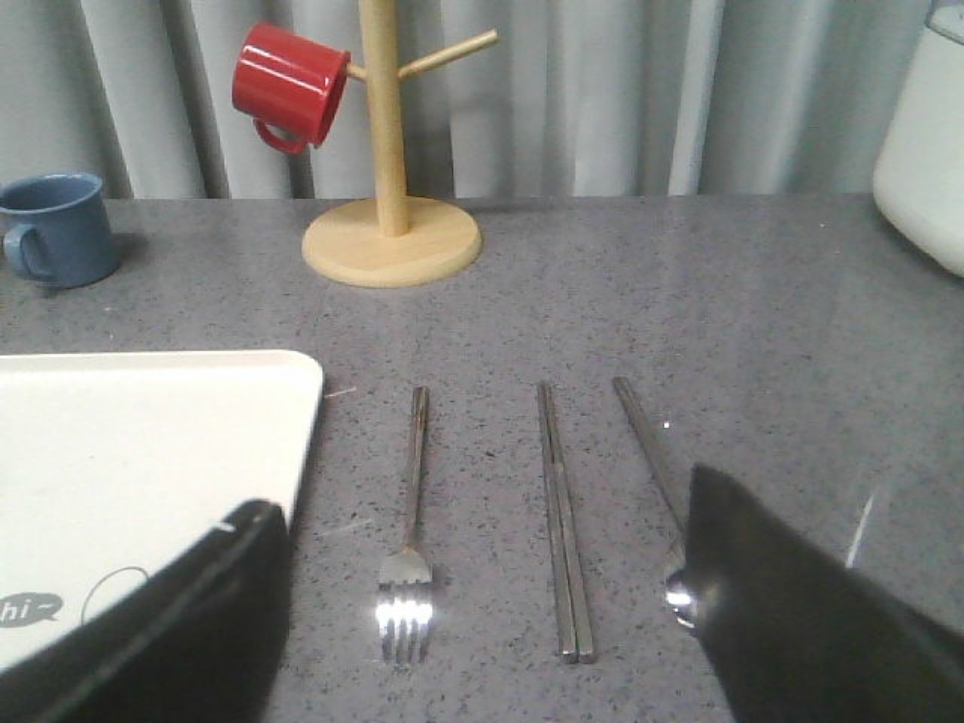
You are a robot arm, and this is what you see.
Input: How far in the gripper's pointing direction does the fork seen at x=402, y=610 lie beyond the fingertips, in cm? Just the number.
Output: 17.0
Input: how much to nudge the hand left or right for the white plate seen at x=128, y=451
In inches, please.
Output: left by 7.8
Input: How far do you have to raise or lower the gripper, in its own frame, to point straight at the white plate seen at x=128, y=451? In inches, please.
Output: down by 5.1
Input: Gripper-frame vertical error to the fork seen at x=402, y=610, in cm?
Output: down by 15.6
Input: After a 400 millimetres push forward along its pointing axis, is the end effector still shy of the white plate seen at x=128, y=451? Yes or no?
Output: No.
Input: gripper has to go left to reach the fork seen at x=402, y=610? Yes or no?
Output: Yes.
